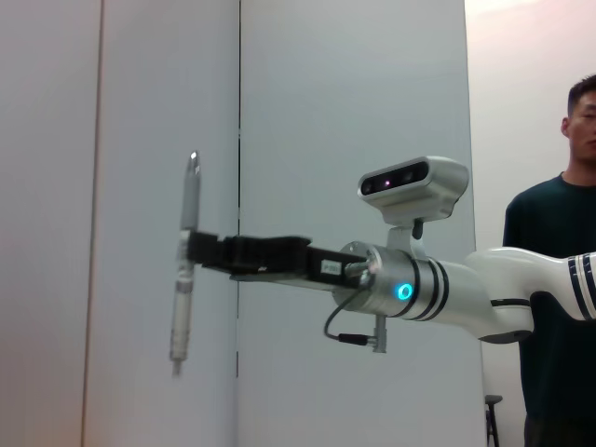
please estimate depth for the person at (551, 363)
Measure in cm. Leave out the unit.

159

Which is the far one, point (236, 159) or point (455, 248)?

point (236, 159)

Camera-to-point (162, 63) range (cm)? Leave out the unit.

79

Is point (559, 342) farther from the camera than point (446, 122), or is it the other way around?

point (559, 342)

